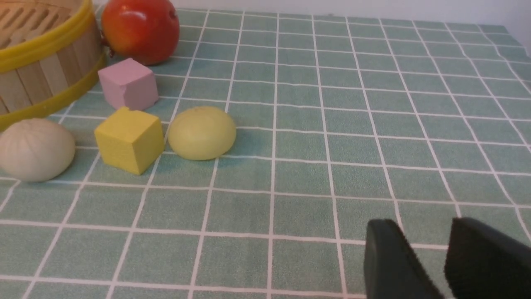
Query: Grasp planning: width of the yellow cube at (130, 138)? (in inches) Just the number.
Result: 2.1
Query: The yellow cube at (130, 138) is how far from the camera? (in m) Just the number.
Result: 0.282
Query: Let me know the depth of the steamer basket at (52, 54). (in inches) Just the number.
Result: 13.0
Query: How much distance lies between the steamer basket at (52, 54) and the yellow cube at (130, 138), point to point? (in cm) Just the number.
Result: 12.5
